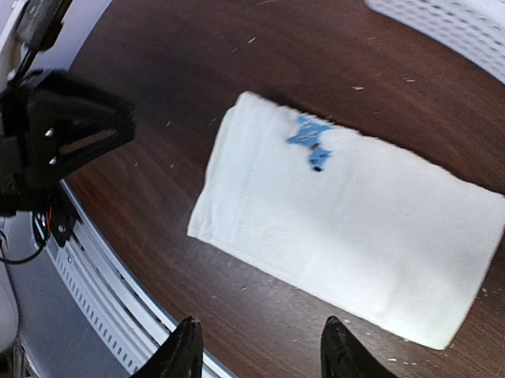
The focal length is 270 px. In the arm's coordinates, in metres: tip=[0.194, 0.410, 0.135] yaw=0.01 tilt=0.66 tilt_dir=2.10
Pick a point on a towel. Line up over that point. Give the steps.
Towel: pixel (364, 224)
Where the gripper would land: (315, 276)
Offset right in the image ≈ 0.039 m
Offset up in the image ≈ 0.040 m
Image right, in the arm's axes = (cos(yaw), sin(yaw)) = (cos(0.01), sin(0.01)) = (1.000, 0.010)
Image up, in the arm's axes = (-sin(yaw), cos(yaw)) = (-0.010, 1.000)
Move = offset right * image right + offset up * image up = 0.039 * (1.000, 0.010) + 0.040 * (-0.010, 1.000) = (0.039, 0.040) m
New position = tip + move = (0.194, 0.410) + (0.039, 0.040) = (0.233, 0.450) m
Length of the move = sqrt(0.039^2 + 0.040^2) = 0.056 m
Lined up to begin with (within 0.02 m)? 0.056 >= 0.02, so no
